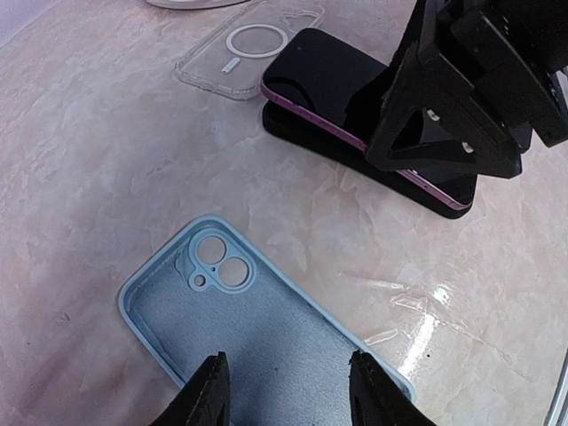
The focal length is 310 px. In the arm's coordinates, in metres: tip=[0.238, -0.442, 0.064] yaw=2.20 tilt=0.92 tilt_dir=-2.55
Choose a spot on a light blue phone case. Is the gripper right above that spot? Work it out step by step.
Light blue phone case: at (288, 351)
Where the gripper would land: (282, 365)
Offset right in the picture ≈ 0.003 m
Offset up in the picture ≈ 0.008 m
Picture right, in the arm's axes = (cos(yaw), sin(yaw)) = (cos(2.20), sin(2.20)) = (-0.589, 0.808)
Picture up, in the arm's axes = (-sin(yaw), cos(yaw)) = (-0.808, -0.589)
Move = offset right * picture right + offset up * picture up = 0.003 * (-0.589, 0.808) + 0.008 * (-0.808, -0.589) = (-0.008, -0.002) m
New position = tip + move = (0.238, -0.442) + (-0.008, -0.002) = (0.230, -0.444) m
Distance to move = sqrt((-0.008)^2 + (-0.002)^2) = 0.008 m
Lined up (within 0.02 m)? 0.008 < 0.02, so yes
